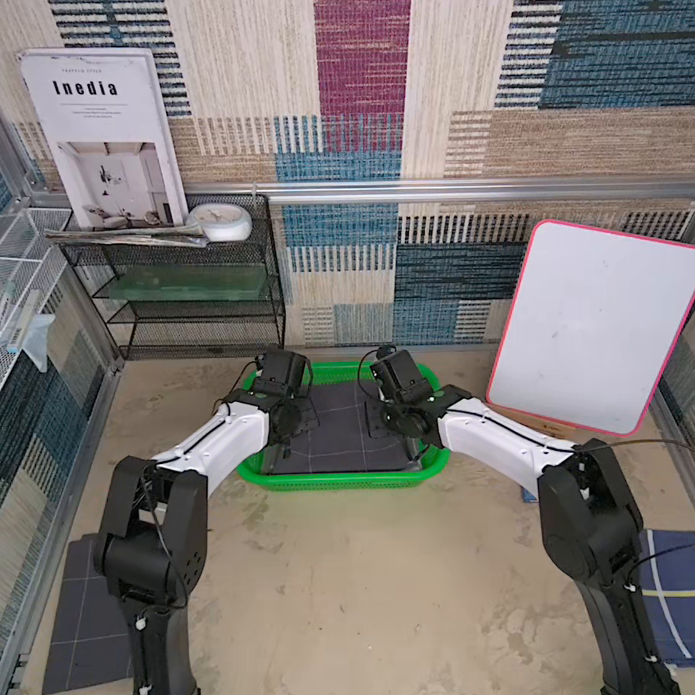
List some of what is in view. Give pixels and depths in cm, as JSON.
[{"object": "black wire shelf", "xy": [221, 299], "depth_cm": 94.8}, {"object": "pink framed whiteboard", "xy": [598, 312], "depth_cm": 94.0}, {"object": "white round bowl", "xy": [220, 222], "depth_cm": 91.0}, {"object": "Inedia magazine", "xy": [122, 172], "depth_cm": 84.6}]
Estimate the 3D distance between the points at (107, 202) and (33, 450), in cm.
44.9
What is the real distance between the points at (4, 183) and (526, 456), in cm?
92.4
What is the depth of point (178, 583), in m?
0.526
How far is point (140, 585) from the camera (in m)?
0.533
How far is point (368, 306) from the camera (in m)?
1.183
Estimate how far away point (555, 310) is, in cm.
95.6
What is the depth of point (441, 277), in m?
1.132
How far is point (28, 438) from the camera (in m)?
0.958
